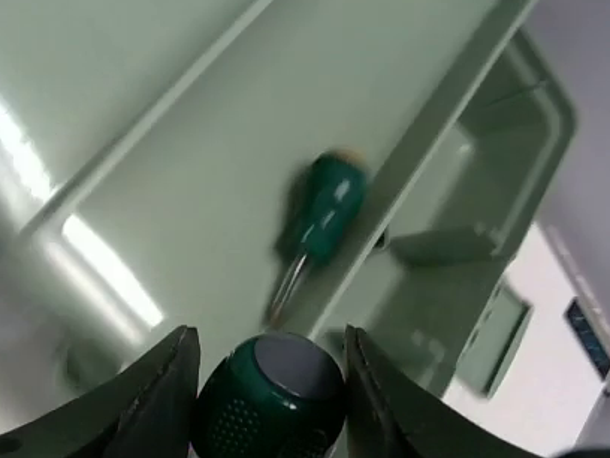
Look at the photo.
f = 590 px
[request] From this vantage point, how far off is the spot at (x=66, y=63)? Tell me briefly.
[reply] About 19.7 centimetres.
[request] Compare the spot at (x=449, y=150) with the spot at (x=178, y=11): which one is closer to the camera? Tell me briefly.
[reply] It looks like the spot at (x=178, y=11) is nearer.
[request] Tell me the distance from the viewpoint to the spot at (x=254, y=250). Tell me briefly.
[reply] I'd estimate 29.8 centimetres.
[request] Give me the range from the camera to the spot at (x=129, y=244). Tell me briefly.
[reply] It's 26.3 centimetres away.
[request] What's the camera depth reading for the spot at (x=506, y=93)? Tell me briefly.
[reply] Its depth is about 52.8 centimetres.
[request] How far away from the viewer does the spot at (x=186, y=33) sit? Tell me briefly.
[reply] Its depth is about 22.2 centimetres.
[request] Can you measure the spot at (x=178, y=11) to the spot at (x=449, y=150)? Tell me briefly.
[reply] Best guess: 39.1 centimetres.
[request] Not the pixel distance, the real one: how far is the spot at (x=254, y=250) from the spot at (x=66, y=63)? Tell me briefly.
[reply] About 13.2 centimetres.
